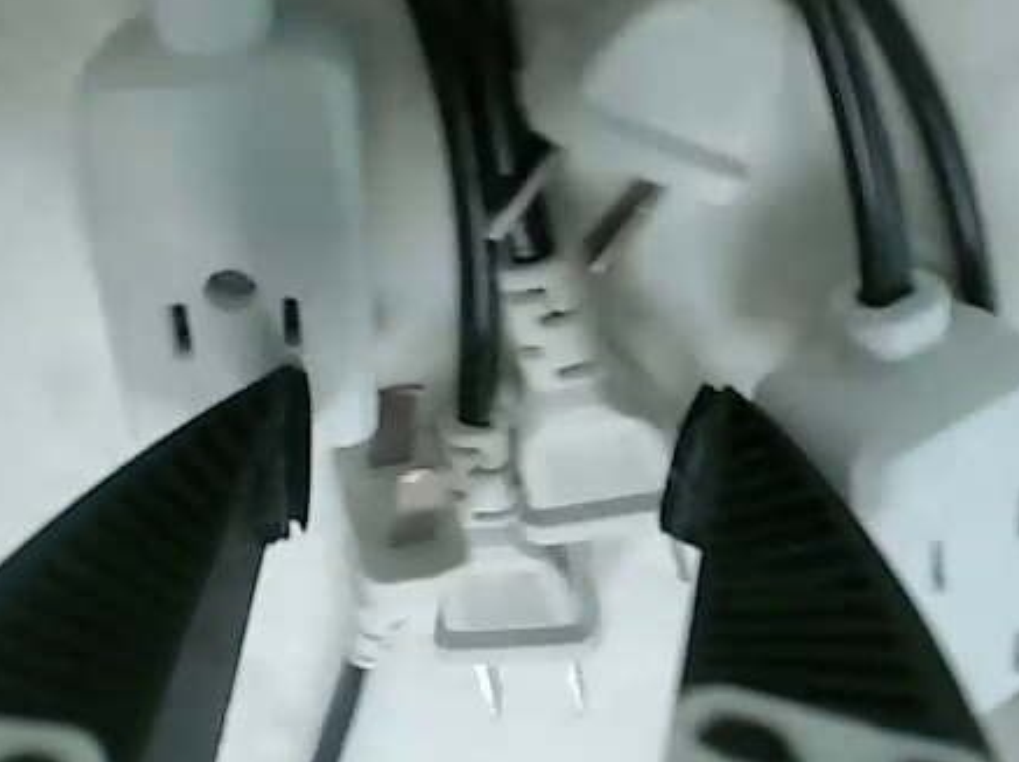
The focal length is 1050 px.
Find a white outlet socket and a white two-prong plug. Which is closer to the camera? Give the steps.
White outlet socket: at (225, 220), depth ≈ 10.8 cm
White two-prong plug: at (535, 586), depth ≈ 14.1 cm
Depths: 10.8 < 14.1
Closer: white outlet socket
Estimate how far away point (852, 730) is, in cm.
7.7
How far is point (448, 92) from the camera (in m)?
0.110
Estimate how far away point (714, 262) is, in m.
0.118
